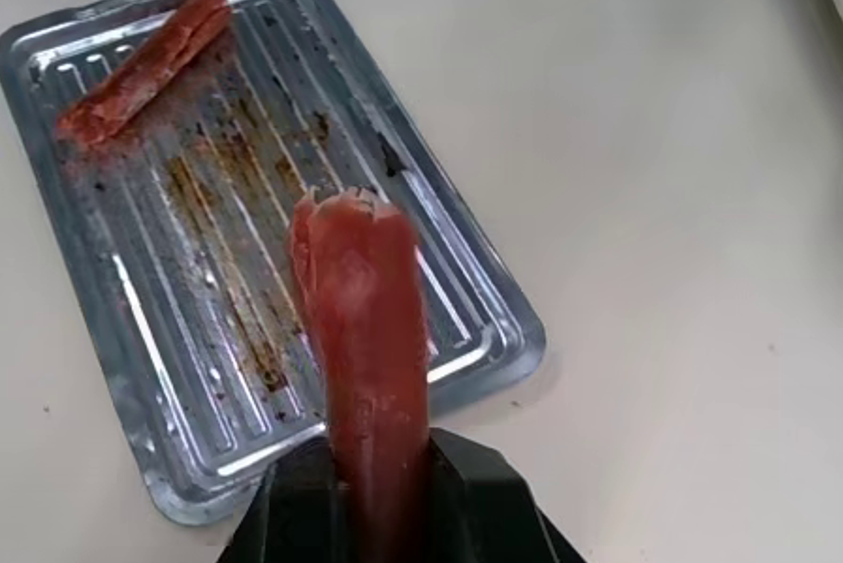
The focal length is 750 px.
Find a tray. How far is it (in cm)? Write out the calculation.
Position in the image: (467, 332)
Edges: (76, 291), (418, 133)
Size in the image = √((418 − 76)² + (291 − 133)²) = 377 px
Real size ≈ 14.2 cm
Depth = focal length × real size ÷ size in the image = 750 × 14.2 ÷ 377 = 28.2 cm
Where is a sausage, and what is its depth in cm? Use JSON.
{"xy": [375, 358], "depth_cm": 9.0}
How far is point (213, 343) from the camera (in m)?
0.26
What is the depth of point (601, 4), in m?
0.32
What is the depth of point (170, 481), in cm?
23.8
